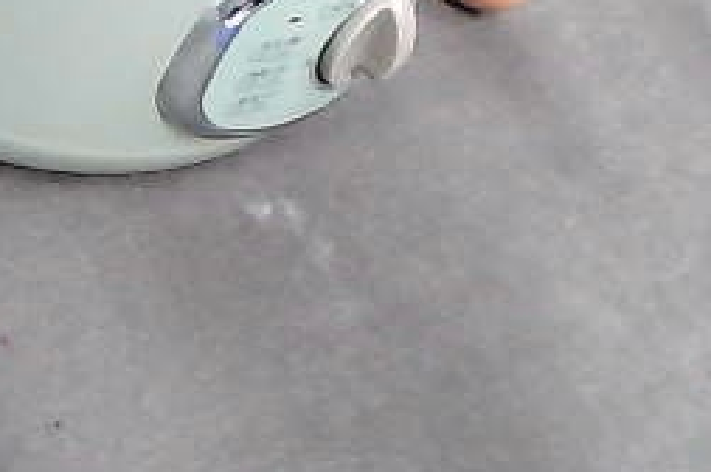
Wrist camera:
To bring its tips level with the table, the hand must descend 22.7 cm.
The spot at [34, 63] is 7.1 cm above the table.
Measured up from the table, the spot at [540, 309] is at 0.0 cm.
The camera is 33.7 cm above the table.
